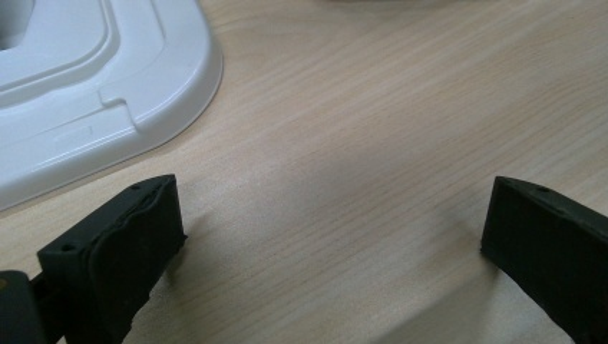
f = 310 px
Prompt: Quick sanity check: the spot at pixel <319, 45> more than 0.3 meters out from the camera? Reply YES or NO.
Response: NO.

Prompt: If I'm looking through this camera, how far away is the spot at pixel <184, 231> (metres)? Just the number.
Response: 0.099

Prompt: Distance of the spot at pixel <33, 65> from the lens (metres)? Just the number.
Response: 0.114

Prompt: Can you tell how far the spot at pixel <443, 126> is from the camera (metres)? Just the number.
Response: 0.117

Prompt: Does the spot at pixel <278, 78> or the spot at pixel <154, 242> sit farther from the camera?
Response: spot at pixel <278, 78>

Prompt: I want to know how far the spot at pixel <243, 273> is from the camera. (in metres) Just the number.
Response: 0.094

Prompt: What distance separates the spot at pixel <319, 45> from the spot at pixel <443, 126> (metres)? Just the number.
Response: 0.062

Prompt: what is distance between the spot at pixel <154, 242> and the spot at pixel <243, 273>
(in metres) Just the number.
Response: 0.031

